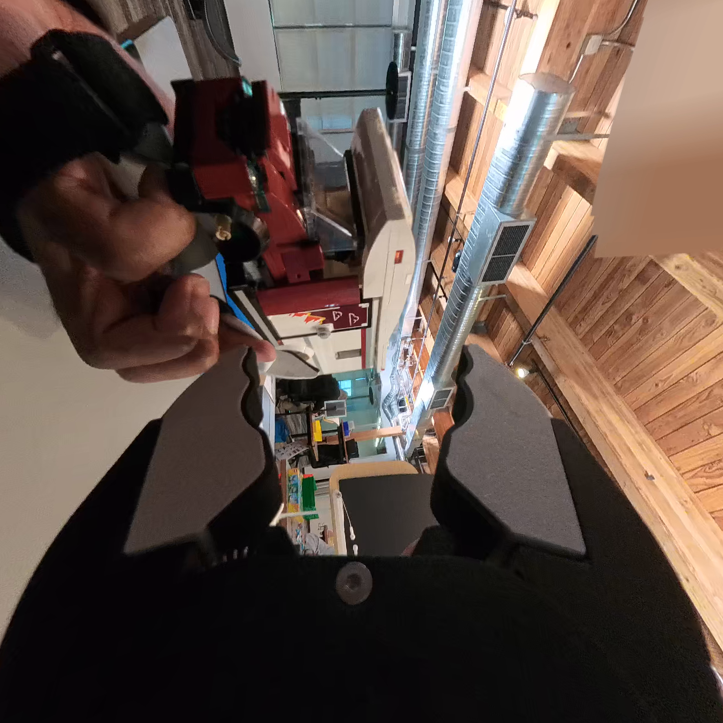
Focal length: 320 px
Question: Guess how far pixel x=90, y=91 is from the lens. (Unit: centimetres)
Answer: 9.0 cm

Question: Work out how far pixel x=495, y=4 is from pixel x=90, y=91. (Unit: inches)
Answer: 225.2 in

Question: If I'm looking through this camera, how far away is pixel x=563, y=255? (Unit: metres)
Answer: 3.129 m

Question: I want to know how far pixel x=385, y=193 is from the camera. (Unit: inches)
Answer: 4.7 in

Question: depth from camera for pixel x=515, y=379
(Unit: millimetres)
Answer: 103 mm

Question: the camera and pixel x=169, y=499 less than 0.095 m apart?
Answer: yes

